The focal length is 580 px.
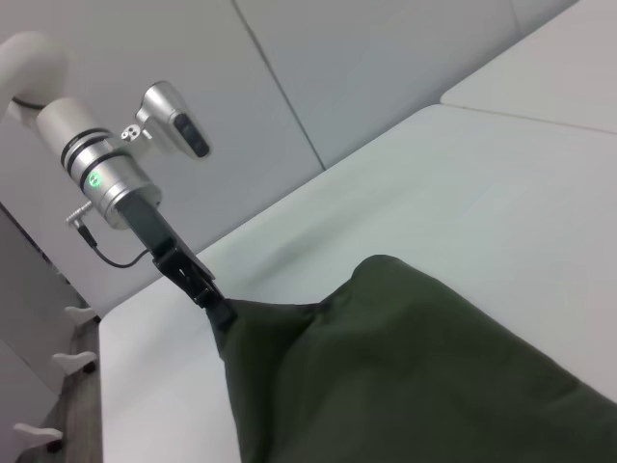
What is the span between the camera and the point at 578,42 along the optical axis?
0.826 metres

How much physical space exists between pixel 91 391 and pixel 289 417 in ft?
6.250

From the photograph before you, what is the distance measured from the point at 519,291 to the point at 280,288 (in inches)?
10.97

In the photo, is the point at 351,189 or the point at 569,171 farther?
the point at 351,189

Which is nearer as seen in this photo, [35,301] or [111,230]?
[111,230]

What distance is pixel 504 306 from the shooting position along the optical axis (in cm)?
47.2

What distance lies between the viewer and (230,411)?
52.7 centimetres

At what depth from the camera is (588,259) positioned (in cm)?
46.8

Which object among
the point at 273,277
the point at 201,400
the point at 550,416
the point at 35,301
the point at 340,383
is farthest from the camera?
the point at 35,301

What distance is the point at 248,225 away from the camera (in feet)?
2.820

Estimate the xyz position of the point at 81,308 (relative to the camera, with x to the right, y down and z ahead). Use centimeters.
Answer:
(-110.3, 35.8, 279.4)

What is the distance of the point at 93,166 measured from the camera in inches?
20.41

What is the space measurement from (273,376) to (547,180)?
33.2cm

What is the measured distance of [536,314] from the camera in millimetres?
445

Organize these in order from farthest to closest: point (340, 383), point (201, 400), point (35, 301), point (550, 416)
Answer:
point (35, 301) → point (201, 400) → point (340, 383) → point (550, 416)

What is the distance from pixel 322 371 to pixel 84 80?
0.493 meters

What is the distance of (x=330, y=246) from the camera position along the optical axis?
69.1 cm

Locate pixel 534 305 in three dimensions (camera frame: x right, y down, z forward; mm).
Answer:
(171, 56, 456)

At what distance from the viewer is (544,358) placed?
1.311ft

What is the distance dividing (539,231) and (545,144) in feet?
0.538

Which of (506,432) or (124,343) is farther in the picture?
(124,343)

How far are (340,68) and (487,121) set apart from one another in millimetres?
231

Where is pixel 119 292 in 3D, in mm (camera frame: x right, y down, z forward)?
(-279, 86, 840)
